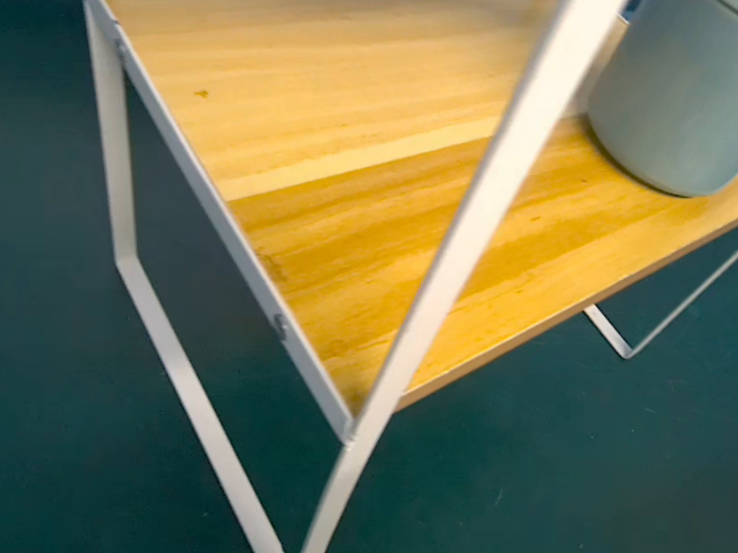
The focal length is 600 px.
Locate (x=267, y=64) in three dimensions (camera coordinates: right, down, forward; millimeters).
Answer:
(-39, -77, 233)

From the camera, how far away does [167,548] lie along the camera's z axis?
0.274 metres

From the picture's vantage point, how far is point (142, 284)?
339 millimetres

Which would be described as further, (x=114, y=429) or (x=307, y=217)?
(x=114, y=429)

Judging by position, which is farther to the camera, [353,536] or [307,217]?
[353,536]

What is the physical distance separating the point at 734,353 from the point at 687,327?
41 millimetres

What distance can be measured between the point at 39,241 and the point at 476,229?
1.033ft

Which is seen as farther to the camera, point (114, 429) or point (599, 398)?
point (599, 398)

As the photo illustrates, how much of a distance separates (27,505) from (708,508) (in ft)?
1.216

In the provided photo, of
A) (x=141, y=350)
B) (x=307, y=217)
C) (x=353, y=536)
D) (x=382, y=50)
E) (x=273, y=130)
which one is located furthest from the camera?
(x=141, y=350)

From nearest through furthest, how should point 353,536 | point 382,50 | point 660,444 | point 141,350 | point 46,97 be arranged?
1. point 382,50
2. point 353,536
3. point 141,350
4. point 660,444
5. point 46,97

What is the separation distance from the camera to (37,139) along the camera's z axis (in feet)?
1.263

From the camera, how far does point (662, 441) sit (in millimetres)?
377

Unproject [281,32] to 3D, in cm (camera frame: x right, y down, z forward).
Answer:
(-3.5, -9.4, 24.7)

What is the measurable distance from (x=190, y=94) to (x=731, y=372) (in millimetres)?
418

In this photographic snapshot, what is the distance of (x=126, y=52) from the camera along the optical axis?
21.7 centimetres

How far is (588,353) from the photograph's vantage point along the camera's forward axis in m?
0.402

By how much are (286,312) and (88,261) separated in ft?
0.729

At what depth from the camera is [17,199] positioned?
14.04 inches

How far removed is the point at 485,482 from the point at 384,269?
18.9 cm

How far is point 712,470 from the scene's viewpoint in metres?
0.376

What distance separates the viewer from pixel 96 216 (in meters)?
0.363

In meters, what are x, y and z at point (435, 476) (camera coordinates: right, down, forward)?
(0.037, 0.102, 0.326)
